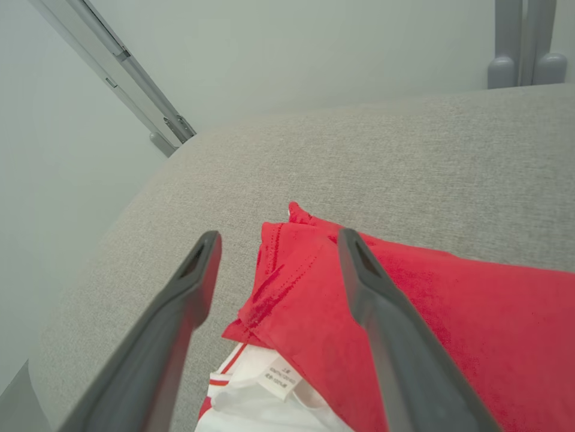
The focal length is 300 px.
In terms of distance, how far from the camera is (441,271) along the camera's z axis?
6.62 inches

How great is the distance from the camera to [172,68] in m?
0.902

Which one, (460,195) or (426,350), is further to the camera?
(460,195)

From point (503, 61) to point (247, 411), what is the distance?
0.632 m

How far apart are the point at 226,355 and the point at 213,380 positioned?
0.022 meters

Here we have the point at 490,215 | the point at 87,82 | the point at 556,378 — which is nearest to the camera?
the point at 556,378

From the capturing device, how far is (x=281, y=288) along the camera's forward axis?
208 millimetres

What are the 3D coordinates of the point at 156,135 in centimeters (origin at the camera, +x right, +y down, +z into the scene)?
(-50.5, -31.1, 110.1)

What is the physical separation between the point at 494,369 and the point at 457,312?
0.028 m

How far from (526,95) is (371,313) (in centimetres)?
30.8

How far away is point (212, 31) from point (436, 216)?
0.745 meters

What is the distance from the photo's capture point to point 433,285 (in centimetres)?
16.6

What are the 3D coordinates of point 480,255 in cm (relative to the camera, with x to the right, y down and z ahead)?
(12.3, 2.6, 19.5)

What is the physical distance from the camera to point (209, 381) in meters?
0.227

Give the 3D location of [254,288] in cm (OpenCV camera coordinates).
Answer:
(-2.5, 5.6, 22.7)

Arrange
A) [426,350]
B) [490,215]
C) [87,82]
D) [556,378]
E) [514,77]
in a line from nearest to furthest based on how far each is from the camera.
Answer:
1. [426,350]
2. [556,378]
3. [490,215]
4. [514,77]
5. [87,82]

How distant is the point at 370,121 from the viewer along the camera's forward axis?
344 millimetres

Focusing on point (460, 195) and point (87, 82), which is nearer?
point (460, 195)

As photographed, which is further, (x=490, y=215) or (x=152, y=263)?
(x=152, y=263)

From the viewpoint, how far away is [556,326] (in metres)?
0.136

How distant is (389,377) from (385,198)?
204 mm

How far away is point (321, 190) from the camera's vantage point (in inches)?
11.59

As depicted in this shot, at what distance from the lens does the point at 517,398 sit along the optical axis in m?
0.125
